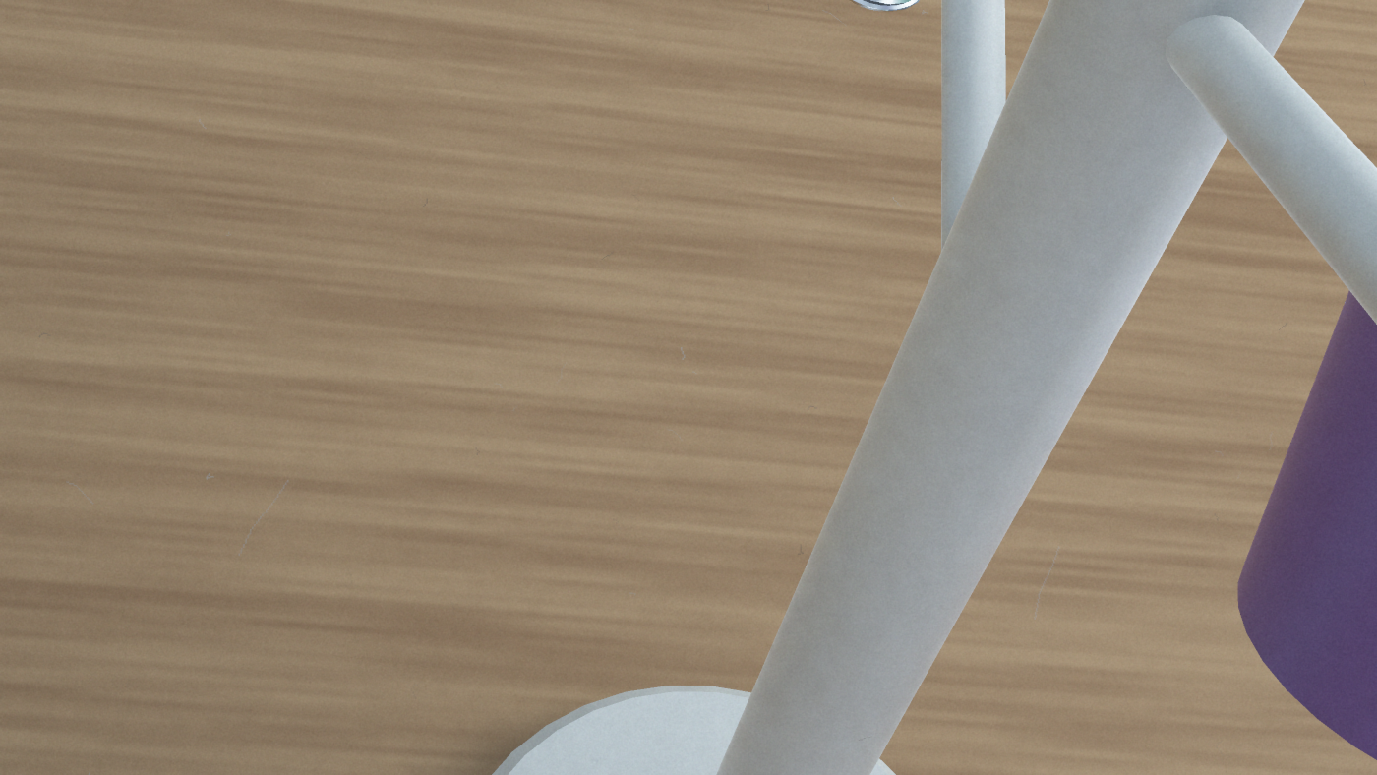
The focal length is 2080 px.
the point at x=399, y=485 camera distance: 44.8cm
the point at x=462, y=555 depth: 44.1cm
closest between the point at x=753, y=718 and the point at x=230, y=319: the point at x=753, y=718
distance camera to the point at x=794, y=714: 30.4cm
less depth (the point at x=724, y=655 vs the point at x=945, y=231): the point at x=945, y=231
